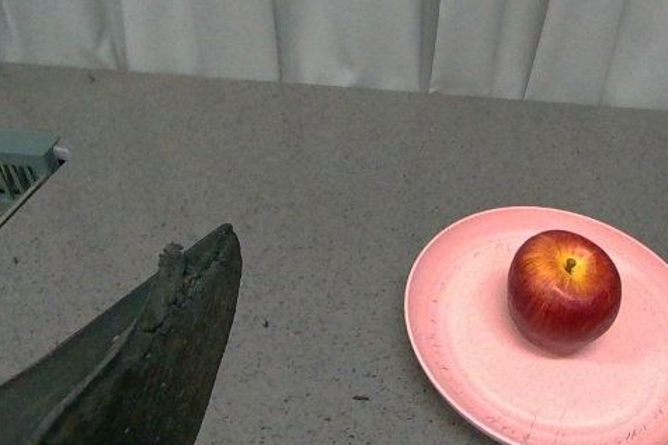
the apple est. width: 0.075 m
